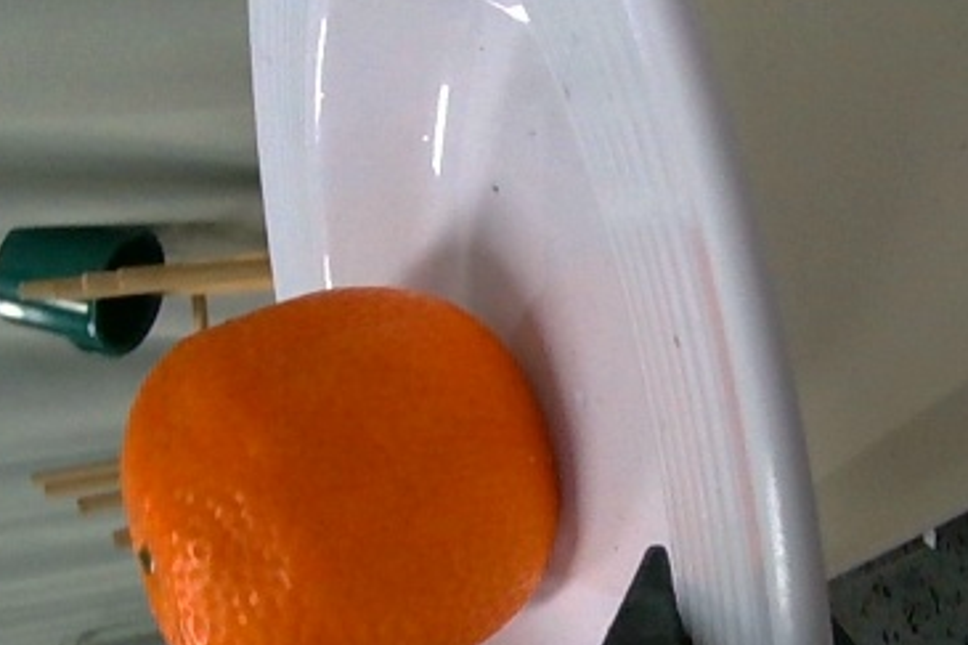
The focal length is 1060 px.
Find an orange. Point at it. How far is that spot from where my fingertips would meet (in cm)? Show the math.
Where the fingertips would meet: pixel (681, 577), depth ≈ 10.0 cm
Orange: pixel (340, 465), depth ≈ 14.6 cm
Forward = object depth - fingertip depth = 14.6 - 10.0 = 4.6 cm
Right of the fingertips ≈ -4.3 cm
Down from the fingertips ≈ -0.5 cm
Straight-line distance = √(forward² + right² + down²) = √(4.6² + (-4.3)² + (-0.5)²) = 6.3 cm
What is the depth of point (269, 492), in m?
0.141
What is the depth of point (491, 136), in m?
0.168
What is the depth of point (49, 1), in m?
0.391
